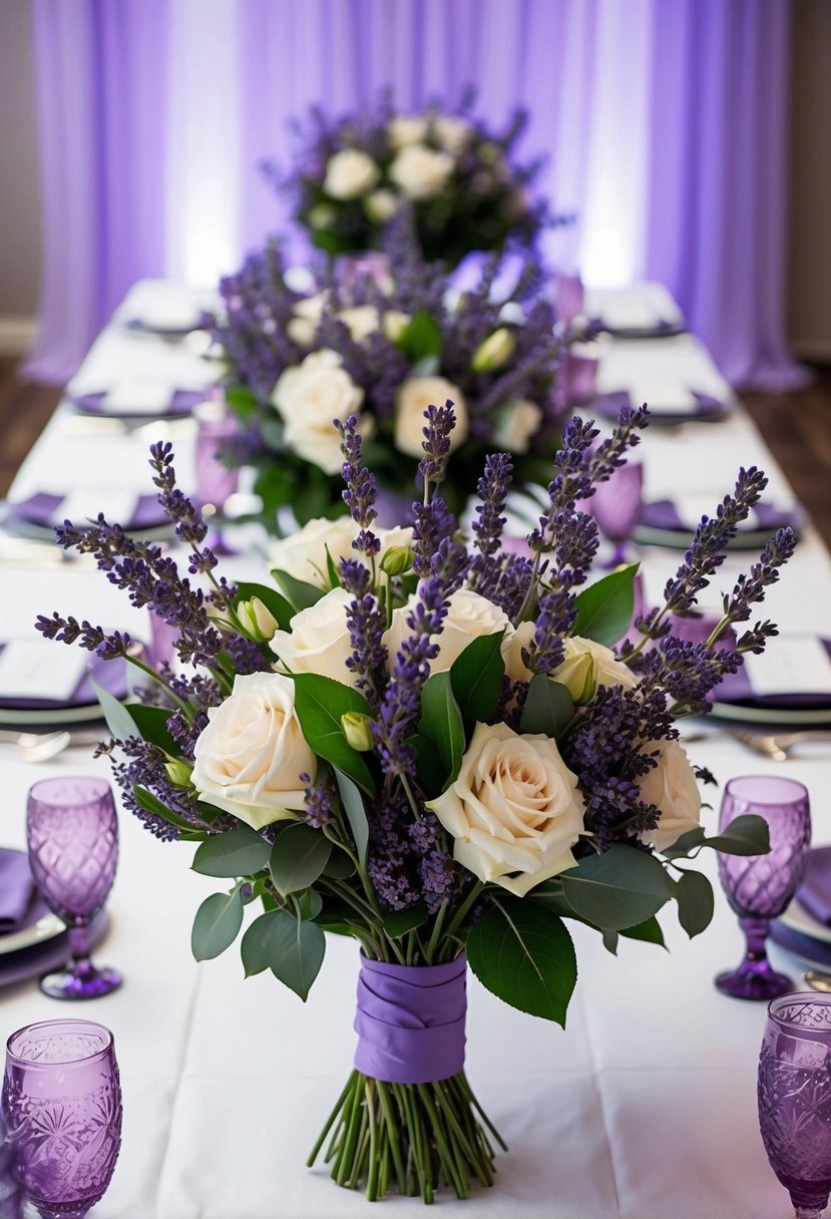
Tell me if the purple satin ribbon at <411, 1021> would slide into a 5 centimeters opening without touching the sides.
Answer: Nope
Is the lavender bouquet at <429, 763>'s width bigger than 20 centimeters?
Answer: Yep
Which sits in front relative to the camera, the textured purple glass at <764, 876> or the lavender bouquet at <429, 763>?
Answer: The lavender bouquet
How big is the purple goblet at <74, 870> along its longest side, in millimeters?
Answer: ~144 millimeters
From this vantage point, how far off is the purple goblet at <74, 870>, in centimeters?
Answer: ~165 centimeters
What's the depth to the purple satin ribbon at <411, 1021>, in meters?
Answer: ~1.43 meters
